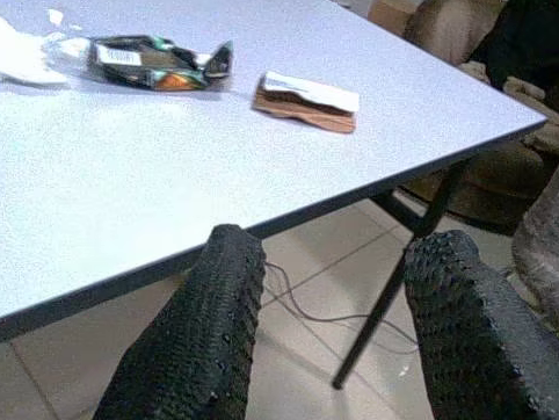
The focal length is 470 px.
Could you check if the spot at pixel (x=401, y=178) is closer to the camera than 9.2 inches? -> no
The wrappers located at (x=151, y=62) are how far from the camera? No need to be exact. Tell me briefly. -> Approximately 15 inches.
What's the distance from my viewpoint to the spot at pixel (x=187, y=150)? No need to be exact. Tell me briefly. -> 13 inches, roughly.
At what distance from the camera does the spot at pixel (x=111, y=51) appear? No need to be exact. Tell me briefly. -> Maybe 14 inches.
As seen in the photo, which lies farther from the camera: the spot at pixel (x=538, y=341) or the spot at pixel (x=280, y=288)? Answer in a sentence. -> It's the spot at pixel (x=280, y=288).
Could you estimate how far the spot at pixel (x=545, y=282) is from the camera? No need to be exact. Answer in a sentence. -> The depth is 33 inches.
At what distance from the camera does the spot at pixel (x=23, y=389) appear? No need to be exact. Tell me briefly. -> Maybe 34 inches.
